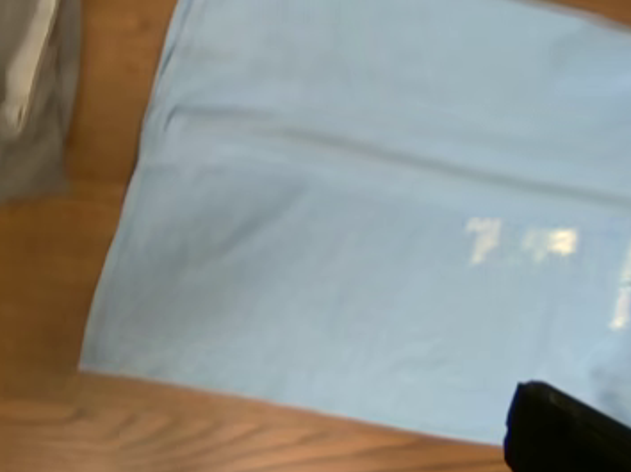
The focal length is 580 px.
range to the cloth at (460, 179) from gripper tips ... 379 millimeters
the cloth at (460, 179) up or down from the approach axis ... down
